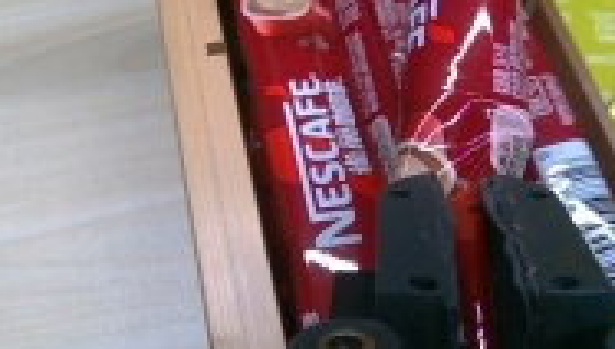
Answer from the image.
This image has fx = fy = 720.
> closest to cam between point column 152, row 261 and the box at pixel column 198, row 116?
box at pixel column 198, row 116
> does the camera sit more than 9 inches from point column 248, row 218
No.
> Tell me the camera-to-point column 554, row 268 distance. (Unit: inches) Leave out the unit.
3.1
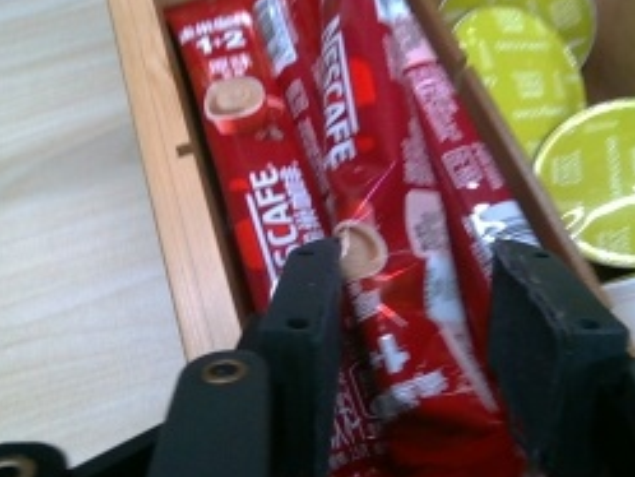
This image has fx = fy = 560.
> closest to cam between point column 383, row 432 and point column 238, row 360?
point column 238, row 360
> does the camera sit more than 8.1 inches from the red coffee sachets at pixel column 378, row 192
No.
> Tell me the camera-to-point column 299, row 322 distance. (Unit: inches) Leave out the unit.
2.9
